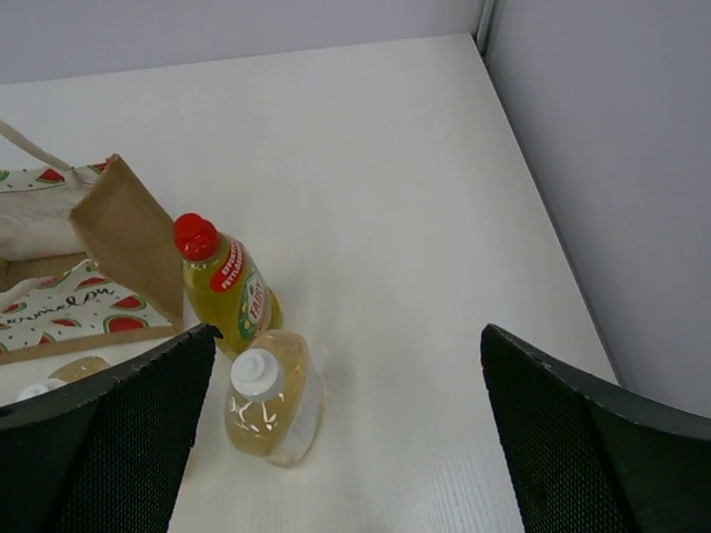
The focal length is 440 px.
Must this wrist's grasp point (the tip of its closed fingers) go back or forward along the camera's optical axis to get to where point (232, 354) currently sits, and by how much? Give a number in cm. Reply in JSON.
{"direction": "forward", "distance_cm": 26.0}

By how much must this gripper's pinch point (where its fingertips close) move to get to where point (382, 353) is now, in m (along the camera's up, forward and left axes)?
(-0.068, 0.311, -0.033)

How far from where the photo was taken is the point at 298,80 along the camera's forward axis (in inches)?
26.52

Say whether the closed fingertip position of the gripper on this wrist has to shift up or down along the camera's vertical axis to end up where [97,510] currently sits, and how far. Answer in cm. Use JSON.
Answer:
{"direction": "down", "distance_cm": 2.5}

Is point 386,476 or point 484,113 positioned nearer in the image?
point 386,476

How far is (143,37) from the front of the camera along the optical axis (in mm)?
657

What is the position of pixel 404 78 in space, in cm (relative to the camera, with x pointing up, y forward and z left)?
(29.6, 66.9, -7.6)

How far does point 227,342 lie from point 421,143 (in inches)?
15.01

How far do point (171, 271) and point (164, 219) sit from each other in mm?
61

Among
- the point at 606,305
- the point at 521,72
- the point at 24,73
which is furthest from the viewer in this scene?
the point at 24,73

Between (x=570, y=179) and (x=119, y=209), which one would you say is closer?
(x=119, y=209)

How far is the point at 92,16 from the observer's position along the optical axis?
62.1 centimetres

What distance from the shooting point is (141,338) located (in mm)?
475

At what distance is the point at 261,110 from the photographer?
0.645m

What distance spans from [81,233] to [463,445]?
0.391 m

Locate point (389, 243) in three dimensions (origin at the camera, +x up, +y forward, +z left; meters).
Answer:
(0.032, 0.524, -0.041)

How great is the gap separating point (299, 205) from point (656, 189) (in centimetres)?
38.2

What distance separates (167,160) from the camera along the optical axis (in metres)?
0.603

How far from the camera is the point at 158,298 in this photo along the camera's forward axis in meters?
0.441

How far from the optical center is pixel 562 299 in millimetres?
480

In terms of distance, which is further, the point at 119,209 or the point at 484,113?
the point at 484,113

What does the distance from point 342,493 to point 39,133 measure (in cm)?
65.8

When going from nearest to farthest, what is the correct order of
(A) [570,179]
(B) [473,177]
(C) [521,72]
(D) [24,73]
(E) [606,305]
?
(E) [606,305] → (A) [570,179] → (B) [473,177] → (C) [521,72] → (D) [24,73]

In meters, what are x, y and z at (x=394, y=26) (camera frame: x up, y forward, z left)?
(0.392, 0.693, -0.063)

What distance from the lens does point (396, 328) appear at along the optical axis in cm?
47.3

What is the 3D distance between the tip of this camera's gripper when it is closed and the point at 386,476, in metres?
0.309

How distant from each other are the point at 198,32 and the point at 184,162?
224 millimetres
